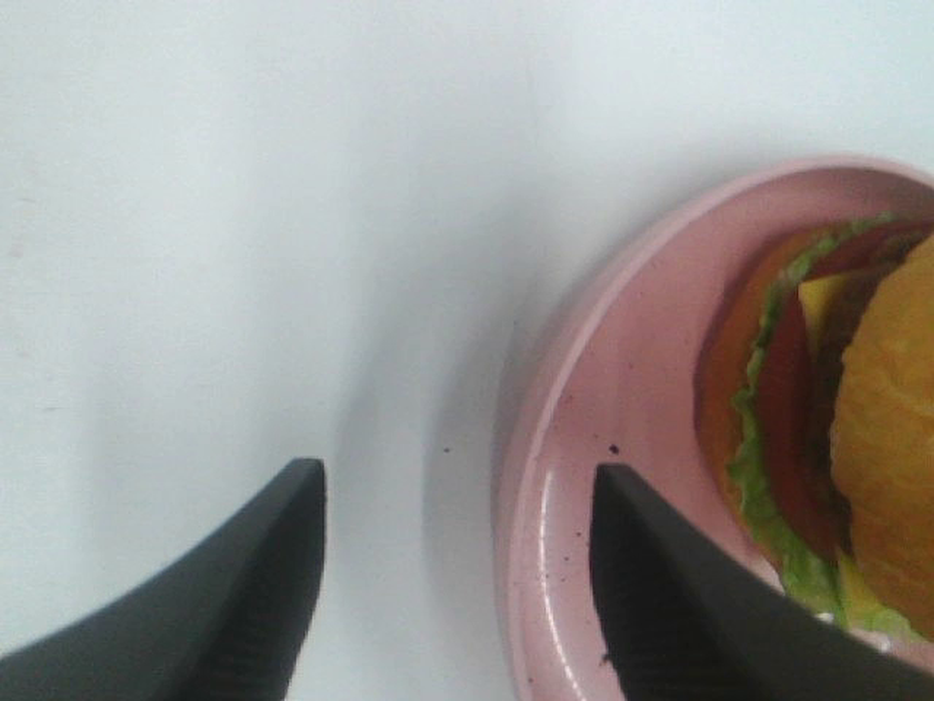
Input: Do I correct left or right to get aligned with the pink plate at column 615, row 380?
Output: right
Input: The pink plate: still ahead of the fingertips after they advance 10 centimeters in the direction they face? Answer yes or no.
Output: no
